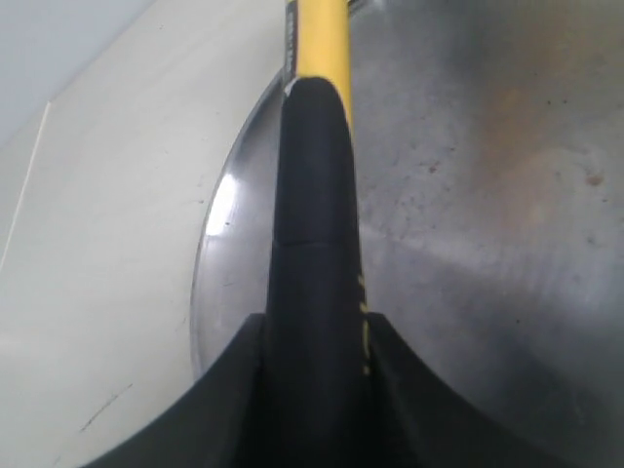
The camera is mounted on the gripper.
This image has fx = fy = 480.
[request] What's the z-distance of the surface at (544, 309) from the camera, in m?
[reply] Around 0.126 m.
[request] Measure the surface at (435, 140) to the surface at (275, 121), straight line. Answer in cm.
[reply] Around 8.6 cm.
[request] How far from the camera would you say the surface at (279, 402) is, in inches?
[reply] Around 3.4 in.
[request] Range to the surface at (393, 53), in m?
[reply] Around 0.191 m.
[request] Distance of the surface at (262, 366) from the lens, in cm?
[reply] Around 9.3 cm.
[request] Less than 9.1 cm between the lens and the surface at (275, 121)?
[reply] Nope.
